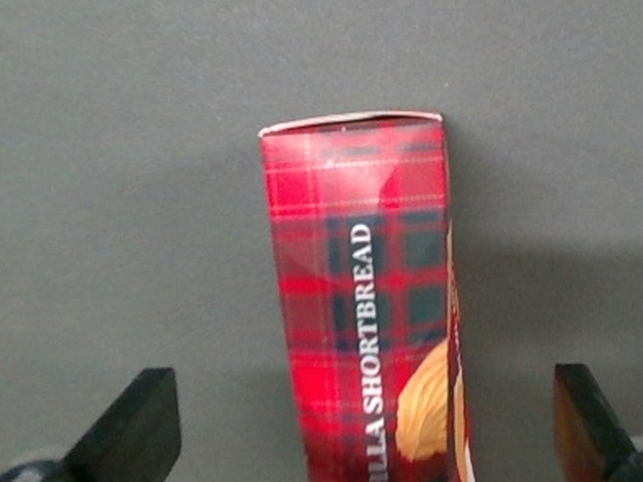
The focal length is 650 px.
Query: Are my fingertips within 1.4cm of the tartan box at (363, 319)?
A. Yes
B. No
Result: B. No
